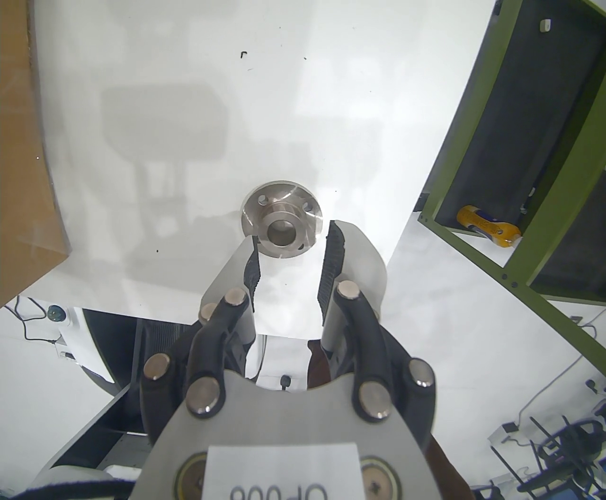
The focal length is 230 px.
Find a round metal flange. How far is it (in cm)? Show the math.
Pixel: (281, 226)
Edge pixels: (254, 189), (309, 248)
Apparent size = √((309 − 254)² + (248 − 189)²) = 81 px
True size ≈ 5.5 cm
Depth = focal length × true size ÷ apparent size = 230 × 5.5 ÷ 81 = 15.6 cm
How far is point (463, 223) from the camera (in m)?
0.674
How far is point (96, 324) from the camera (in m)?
0.572
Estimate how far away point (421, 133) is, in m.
0.135
